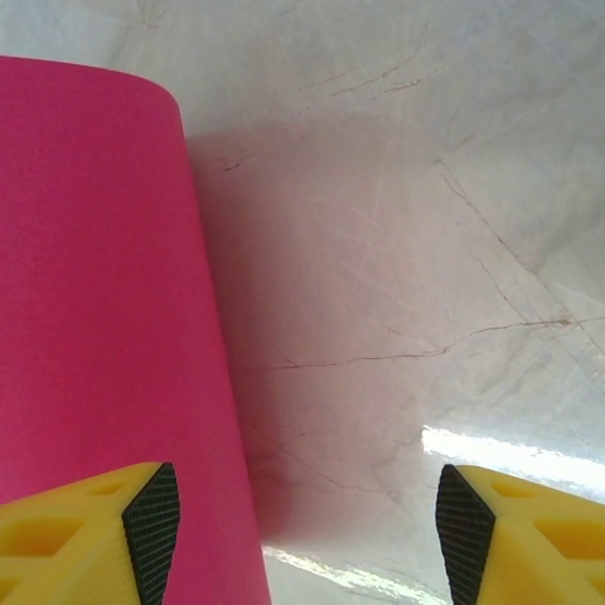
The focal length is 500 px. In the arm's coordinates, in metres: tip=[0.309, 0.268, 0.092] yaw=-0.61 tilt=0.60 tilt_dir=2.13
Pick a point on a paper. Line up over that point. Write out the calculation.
Paper: at (43, 291)
Going straight down, the gripper lands at: (443, 361)
Offset right in the image ≈ -0.077 m
Offset up in the image ≈ 0.030 m
Image right, in the arm's axes = (cos(yaw), sin(yaw)) = (cos(-0.61), sin(-0.61)) = (0.820, -0.573)
Image up, in the arm's axes = (-sin(yaw), cos(yaw)) = (0.573, 0.820)
Move = offset right × image right + offset up × image up = -0.077 × (0.820, -0.573) + 0.030 × (0.573, 0.820) = (-0.046, 0.069) m
Goal = tip + move = (0.309, 0.268) + (-0.046, 0.069) = (0.263, 0.337) m
Distance to move = √((-0.046)² + 0.069²) = 0.083 m
Lined up before moving (within 0.02 m)? 0.083 ≥ 0.02, so no
